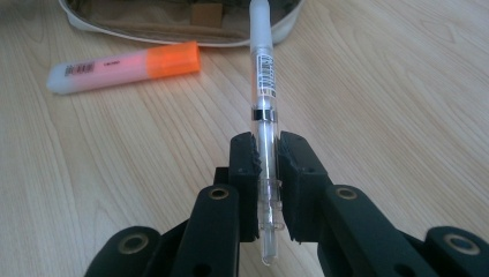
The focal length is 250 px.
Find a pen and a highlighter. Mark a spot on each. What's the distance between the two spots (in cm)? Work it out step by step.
Pen: pixel (263, 109), depth ≈ 9.3 cm
Highlighter: pixel (172, 60), depth ≈ 18.8 cm
Gap in the image plane ≈ 7.7 cm
Depth gap = 18.8 − 9.3 = 9.5 cm
Total distance = √(gap in the image plane² + depth gap²) = √(7.7² + 9.5²) = 12.2 cm
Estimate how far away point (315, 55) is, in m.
0.199
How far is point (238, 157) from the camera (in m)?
0.080
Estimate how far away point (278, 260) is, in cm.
13.7
